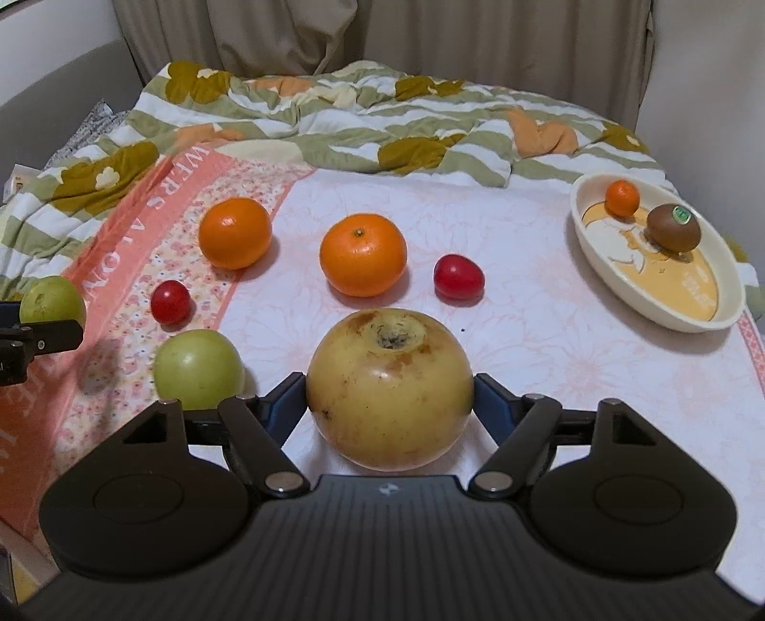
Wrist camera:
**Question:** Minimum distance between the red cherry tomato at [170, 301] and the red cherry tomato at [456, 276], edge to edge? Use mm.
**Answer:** 172

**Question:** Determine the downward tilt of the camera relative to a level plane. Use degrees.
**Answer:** 53

